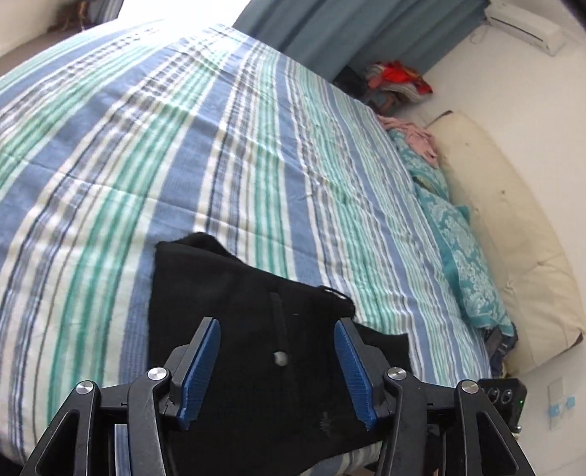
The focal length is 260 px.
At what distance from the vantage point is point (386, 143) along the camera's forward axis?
4.207 feet

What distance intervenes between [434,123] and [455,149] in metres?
0.33

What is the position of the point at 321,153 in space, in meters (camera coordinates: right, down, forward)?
(0.084, -0.247, 0.725)

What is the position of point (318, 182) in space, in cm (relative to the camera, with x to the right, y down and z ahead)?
(5.7, -12.7, 58.0)

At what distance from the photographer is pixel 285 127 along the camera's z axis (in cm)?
65.9

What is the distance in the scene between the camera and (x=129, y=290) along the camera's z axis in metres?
0.21

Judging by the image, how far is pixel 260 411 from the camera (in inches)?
8.17

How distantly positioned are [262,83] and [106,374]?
89.3 centimetres

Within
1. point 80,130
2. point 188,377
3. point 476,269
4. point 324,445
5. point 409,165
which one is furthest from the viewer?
point 409,165

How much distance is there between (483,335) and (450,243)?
39.4 centimetres

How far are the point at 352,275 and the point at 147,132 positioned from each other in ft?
1.43

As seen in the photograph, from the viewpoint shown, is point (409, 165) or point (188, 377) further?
point (409, 165)

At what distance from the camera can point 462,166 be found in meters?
1.28

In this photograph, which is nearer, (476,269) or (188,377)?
(188,377)

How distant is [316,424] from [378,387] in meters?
0.23

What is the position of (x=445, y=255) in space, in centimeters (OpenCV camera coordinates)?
(57.2, 5.6, 85.0)

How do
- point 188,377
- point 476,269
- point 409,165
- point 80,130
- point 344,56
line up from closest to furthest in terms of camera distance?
point 188,377 → point 80,130 → point 476,269 → point 409,165 → point 344,56

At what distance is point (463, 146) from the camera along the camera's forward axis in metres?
1.30

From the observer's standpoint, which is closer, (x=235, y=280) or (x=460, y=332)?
(x=235, y=280)

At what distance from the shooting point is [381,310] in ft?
1.49

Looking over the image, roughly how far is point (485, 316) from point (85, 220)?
3.376 ft

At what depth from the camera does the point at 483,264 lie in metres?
0.86

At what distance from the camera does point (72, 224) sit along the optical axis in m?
0.20
